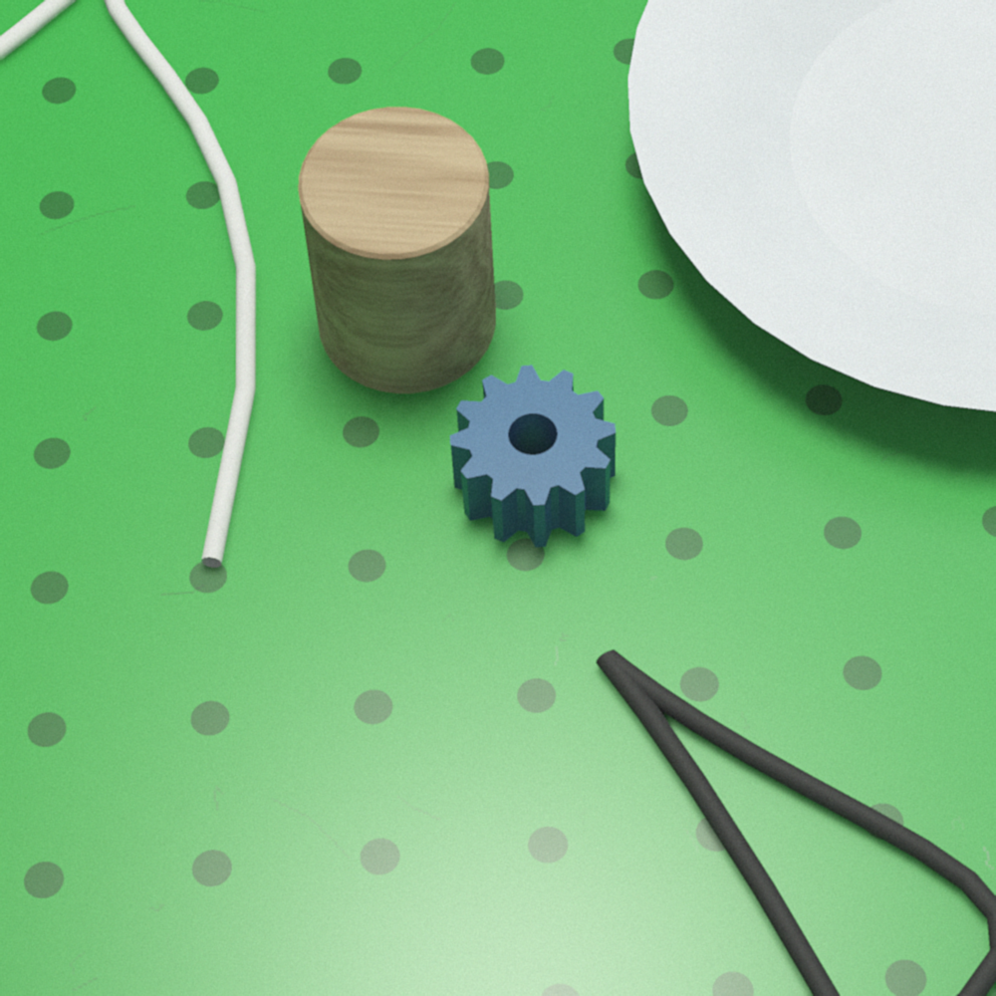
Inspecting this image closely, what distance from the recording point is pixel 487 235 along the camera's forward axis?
623 millimetres

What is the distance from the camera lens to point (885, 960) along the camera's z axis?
0.577m

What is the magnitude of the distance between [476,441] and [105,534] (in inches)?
3.23

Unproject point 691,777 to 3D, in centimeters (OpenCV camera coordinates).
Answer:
(3.9, 5.6, 59.4)

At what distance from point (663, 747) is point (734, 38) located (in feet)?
0.581

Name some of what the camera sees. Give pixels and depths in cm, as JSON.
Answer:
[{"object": "cylinder", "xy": [399, 248], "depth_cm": 60.6}]

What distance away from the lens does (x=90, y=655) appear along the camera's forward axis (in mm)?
618

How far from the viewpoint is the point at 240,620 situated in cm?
62.1

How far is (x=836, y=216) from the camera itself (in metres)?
0.665

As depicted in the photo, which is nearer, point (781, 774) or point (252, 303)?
point (781, 774)

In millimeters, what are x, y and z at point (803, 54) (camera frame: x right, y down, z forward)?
(70, -102, 688)

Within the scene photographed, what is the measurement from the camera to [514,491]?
0.616 m

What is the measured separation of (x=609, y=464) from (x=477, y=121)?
0.109 metres

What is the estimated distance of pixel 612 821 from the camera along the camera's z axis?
0.594 metres

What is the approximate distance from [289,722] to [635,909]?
81 mm

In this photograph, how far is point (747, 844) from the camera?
587 mm

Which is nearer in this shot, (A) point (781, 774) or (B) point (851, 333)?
(A) point (781, 774)

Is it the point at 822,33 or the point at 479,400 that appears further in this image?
the point at 822,33
